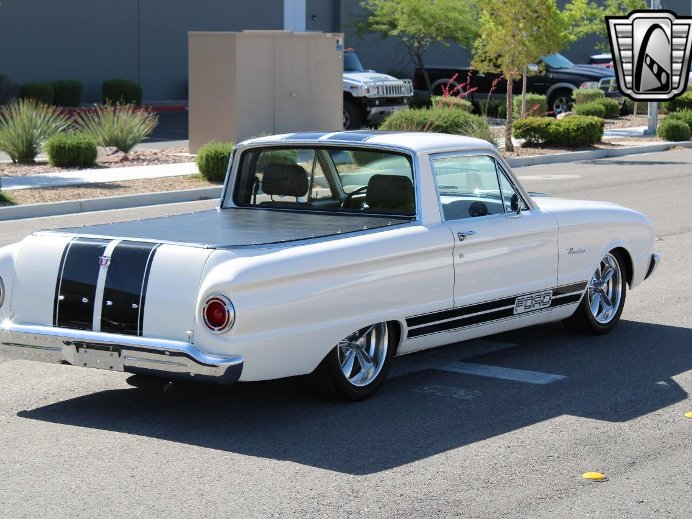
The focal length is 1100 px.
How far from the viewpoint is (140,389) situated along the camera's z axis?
6.73m

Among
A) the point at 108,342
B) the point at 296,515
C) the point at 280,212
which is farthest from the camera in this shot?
the point at 280,212

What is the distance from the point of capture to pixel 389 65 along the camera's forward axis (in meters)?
46.6

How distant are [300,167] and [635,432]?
2916mm

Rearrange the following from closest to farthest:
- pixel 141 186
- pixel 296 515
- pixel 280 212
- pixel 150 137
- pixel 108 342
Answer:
pixel 296 515
pixel 108 342
pixel 280 212
pixel 141 186
pixel 150 137

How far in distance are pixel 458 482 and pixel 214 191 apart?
12919mm

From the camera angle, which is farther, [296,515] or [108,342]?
[108,342]

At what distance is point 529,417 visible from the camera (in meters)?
6.21

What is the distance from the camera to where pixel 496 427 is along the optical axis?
19.7 ft

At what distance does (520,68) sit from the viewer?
24.7 metres

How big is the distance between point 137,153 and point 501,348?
53.3 feet

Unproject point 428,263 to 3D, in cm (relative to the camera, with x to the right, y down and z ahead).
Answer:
(49, 3, 657)

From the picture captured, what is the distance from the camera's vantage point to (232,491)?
5.03m

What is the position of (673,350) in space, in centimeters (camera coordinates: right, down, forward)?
(231, 64, 780)

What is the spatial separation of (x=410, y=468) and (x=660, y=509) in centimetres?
118

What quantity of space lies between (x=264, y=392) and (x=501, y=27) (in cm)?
1922

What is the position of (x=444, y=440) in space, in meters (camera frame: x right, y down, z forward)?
(0.52, 0.95, 5.79)

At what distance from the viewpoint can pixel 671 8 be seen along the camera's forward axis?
63667mm

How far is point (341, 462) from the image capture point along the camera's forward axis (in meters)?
5.44

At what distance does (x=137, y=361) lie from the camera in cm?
576

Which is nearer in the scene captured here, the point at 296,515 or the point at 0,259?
the point at 296,515

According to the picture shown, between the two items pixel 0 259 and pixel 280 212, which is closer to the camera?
pixel 0 259

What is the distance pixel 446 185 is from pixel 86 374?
2.69 m
